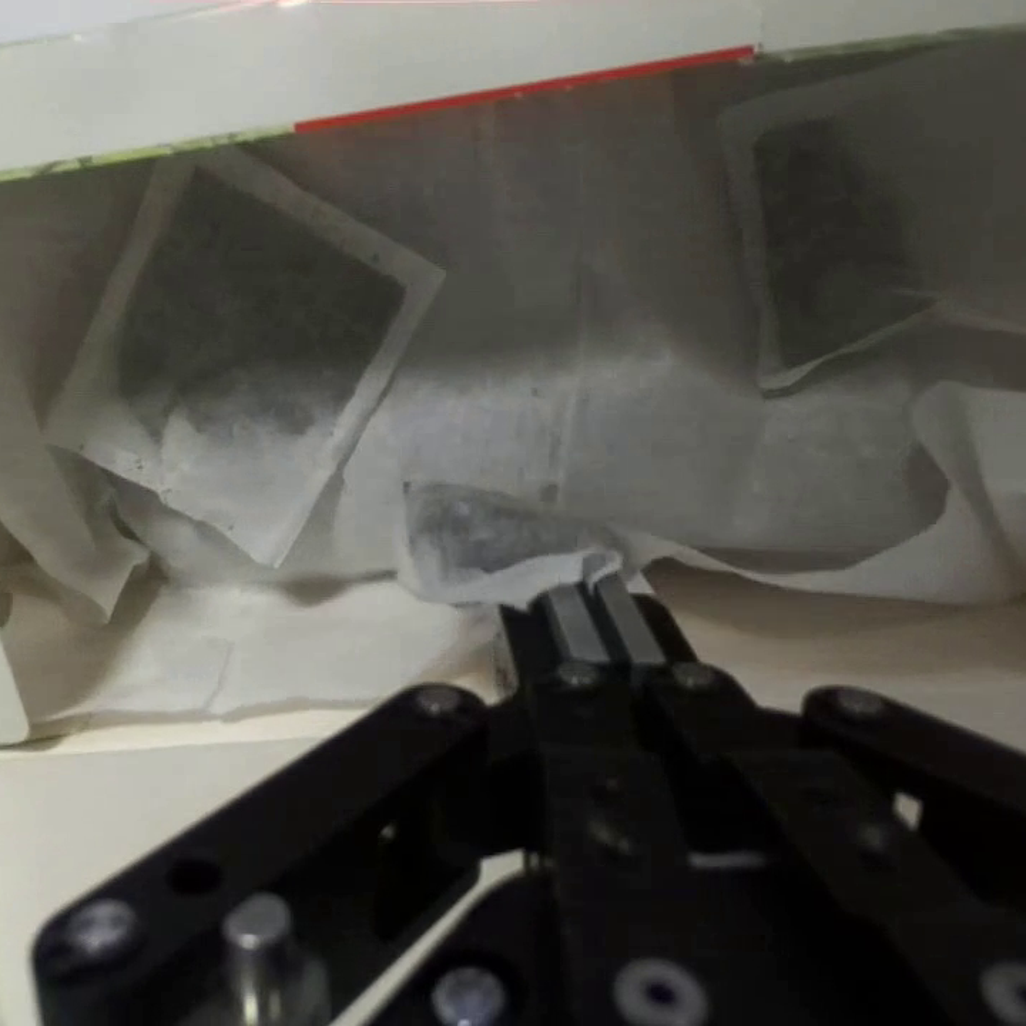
Question: A crop window starts centred on the image; to bring it closer to the teabag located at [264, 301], should it slide right or left?
Answer: left

Question: Suppose the left side of the image were blacked out. Would the teabag be hidden?
Answer: yes

